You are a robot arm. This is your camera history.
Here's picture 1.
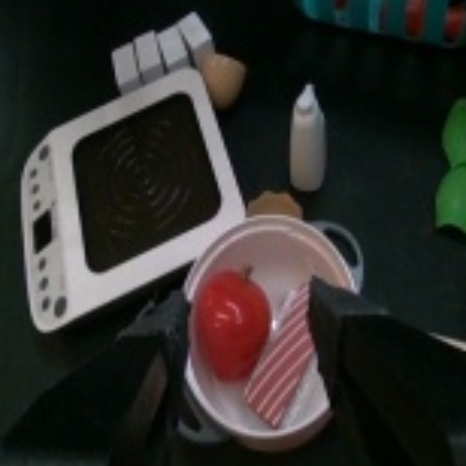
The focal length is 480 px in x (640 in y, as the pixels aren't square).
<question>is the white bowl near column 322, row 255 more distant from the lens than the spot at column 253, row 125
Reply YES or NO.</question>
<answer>NO</answer>
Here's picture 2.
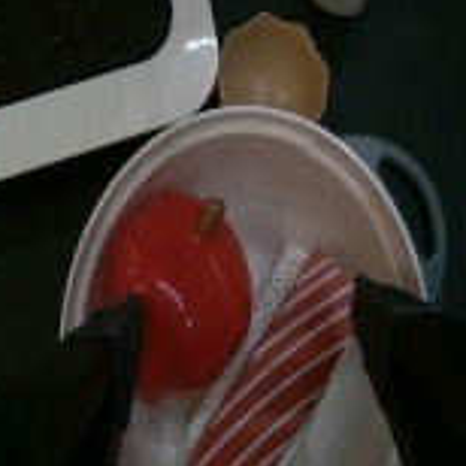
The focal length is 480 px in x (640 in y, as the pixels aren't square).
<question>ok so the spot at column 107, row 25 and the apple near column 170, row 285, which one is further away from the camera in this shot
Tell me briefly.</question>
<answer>Probably the spot at column 107, row 25.</answer>
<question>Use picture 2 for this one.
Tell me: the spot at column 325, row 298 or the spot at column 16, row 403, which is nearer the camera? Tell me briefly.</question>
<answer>Should be the spot at column 16, row 403.</answer>
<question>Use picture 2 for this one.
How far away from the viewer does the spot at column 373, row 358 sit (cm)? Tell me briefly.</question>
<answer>13.3 cm from the camera.</answer>
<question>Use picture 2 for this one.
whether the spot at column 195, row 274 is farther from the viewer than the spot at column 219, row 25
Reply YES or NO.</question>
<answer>NO</answer>
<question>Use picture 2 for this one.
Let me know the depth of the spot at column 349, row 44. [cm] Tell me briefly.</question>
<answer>Its depth is about 21.6 cm.</answer>
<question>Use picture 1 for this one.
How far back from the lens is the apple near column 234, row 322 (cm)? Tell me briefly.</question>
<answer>Somewhere near 30.6 cm.</answer>
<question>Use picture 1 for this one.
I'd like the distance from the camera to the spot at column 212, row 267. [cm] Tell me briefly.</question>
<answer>It's 32.5 cm away.</answer>
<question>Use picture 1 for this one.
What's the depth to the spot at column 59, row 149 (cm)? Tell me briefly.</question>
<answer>Close to 42.7 cm.</answer>
